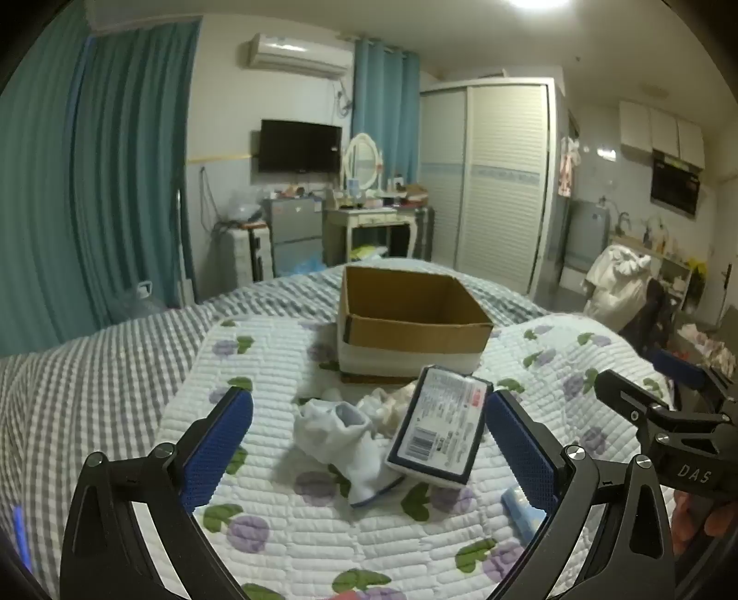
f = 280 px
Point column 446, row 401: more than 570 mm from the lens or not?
no
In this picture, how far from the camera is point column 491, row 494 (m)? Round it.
Roughly 0.23 m.
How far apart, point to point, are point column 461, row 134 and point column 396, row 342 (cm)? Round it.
It's about 265 cm.
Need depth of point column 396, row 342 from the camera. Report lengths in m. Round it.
0.37 m.
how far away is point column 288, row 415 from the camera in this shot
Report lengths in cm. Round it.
Depth: 34 cm.
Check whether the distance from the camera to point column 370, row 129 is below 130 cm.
no
